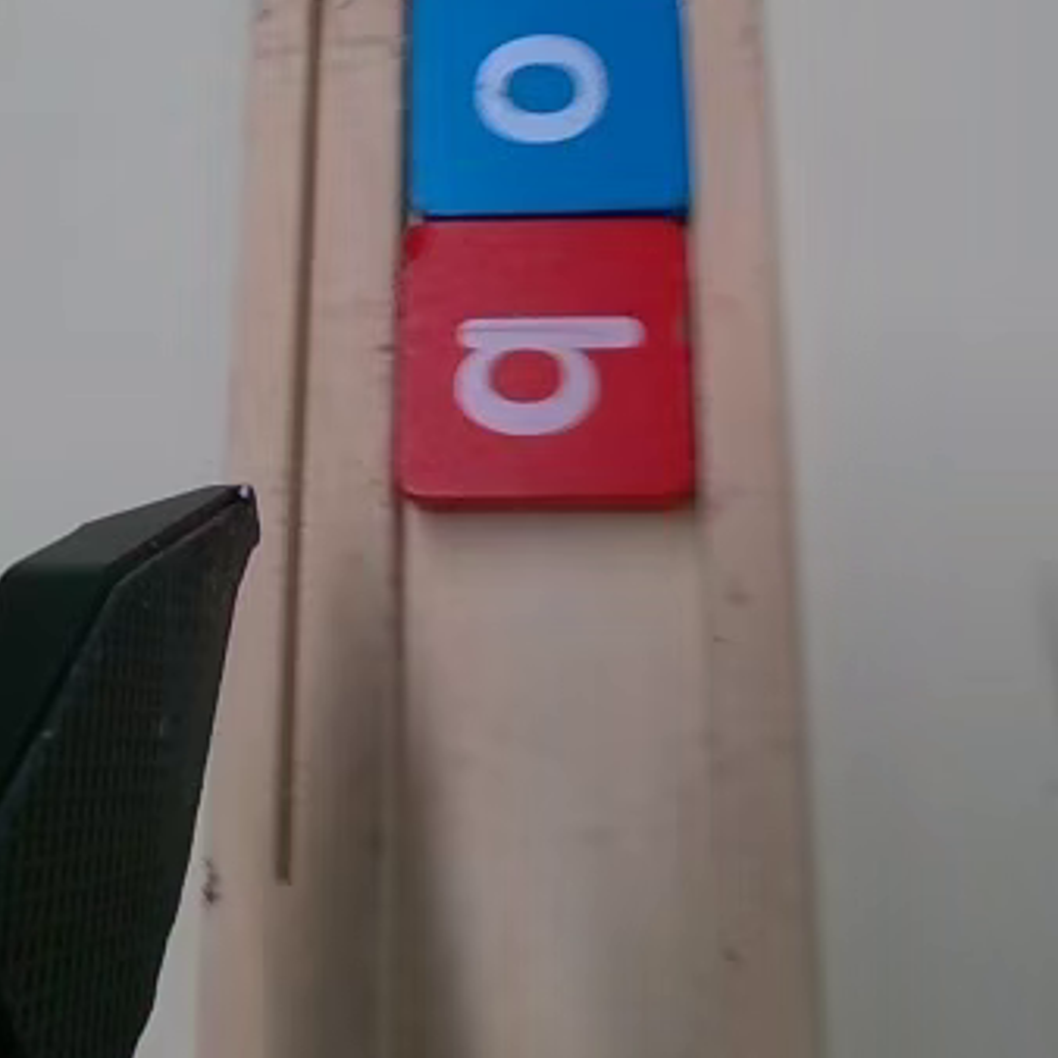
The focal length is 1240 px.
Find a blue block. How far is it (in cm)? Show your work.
Location: (546, 67)
Endpoints: (411, 92), (683, 88)
Size in the image = sqrt((683 - 411)^2 + (92 - 88)^2) = 272 px
Physical size: about 3.5 cm
Distance = focal length * physical size / size in the image = 1240 * 3.5 / 272 = 16.0 cm
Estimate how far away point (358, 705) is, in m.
0.150
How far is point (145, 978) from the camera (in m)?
0.078
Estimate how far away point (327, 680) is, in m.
0.151
